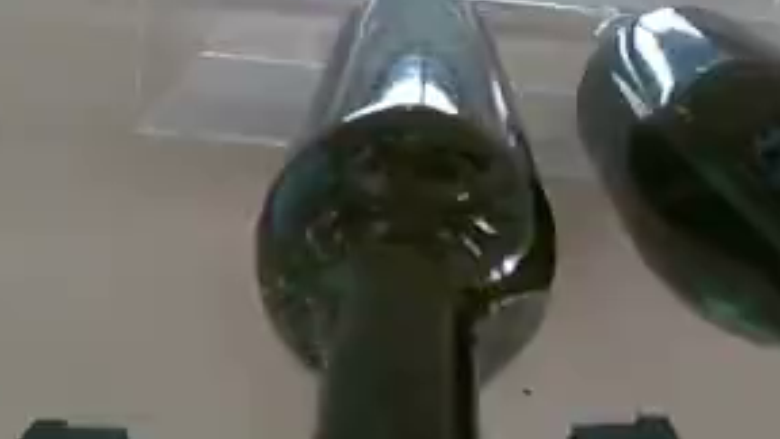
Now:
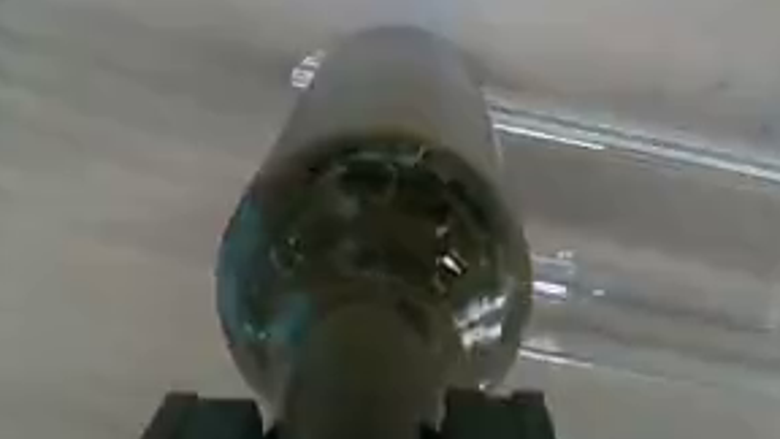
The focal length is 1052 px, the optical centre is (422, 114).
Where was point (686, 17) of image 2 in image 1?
out of view
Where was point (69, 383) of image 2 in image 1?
out of view
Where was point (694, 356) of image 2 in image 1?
out of view
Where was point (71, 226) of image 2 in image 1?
out of view
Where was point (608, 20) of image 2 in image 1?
out of view
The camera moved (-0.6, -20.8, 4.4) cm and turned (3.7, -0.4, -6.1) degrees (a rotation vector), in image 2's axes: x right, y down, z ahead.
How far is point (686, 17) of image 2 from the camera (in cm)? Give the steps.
Same point in image 1: out of view, so can't triangulate
Depth by eye ≈ 50.5 cm
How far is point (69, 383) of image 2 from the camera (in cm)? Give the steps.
Same point in image 1: out of view, so can't triangulate
Depth by eye ≈ 54.1 cm
